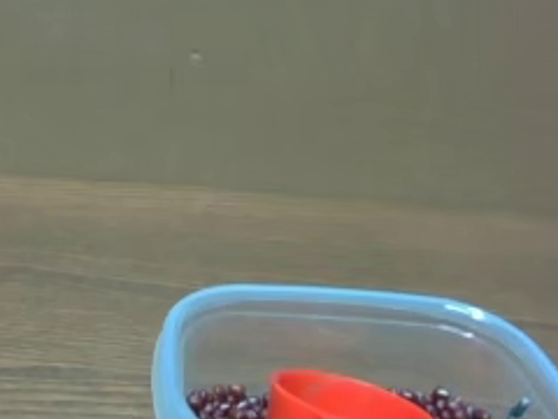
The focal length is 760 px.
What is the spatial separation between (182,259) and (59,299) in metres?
0.099

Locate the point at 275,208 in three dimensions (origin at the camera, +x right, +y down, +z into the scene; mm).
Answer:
(-5, -1, 613)

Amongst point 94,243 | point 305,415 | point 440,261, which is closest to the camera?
point 305,415

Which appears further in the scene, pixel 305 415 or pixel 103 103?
pixel 103 103

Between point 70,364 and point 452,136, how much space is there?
14.51 inches

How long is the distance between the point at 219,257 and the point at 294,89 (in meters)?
0.154

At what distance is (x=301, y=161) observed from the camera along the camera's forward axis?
629 millimetres

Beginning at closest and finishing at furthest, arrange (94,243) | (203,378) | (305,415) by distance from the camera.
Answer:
(305,415) → (203,378) → (94,243)

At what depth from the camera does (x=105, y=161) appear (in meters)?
0.607

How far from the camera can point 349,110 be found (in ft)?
2.021

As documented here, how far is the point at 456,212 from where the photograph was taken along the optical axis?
2.132 feet

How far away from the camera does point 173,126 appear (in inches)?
23.71

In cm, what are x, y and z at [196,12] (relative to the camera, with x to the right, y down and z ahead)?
(-6.2, -14.7, 56.6)

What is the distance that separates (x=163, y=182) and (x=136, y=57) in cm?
10.8

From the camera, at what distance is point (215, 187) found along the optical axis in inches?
24.77

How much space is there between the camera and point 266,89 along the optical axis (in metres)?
0.599

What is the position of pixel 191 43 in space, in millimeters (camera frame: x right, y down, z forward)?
(-67, -127, 576)

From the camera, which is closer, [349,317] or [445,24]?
[349,317]

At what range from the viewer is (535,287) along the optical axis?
21.77 inches

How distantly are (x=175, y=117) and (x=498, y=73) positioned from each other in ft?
0.797

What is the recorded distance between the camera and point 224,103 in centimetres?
60.0

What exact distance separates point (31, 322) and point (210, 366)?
134mm
